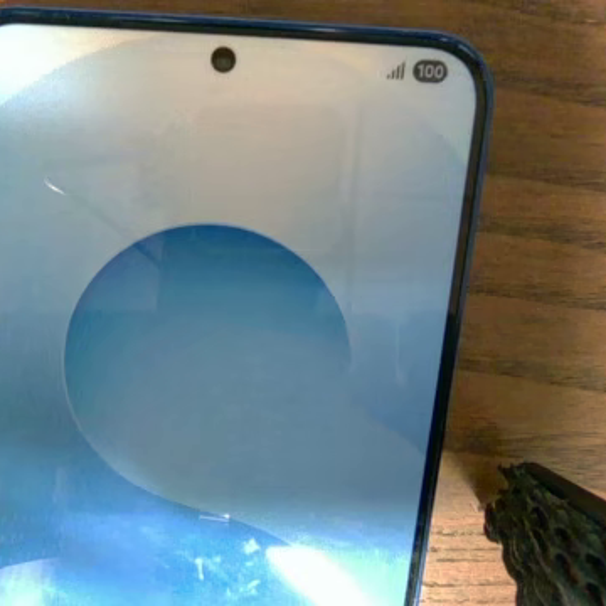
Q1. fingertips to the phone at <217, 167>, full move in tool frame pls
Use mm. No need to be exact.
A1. left 1 mm, up 55 mm, forward 11 mm

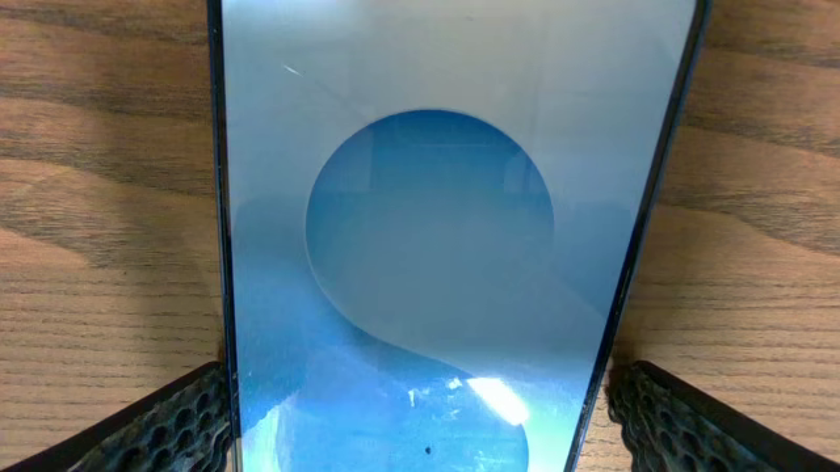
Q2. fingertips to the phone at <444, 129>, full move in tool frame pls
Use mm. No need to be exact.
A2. right 4 mm, up 57 mm, forward 1 mm

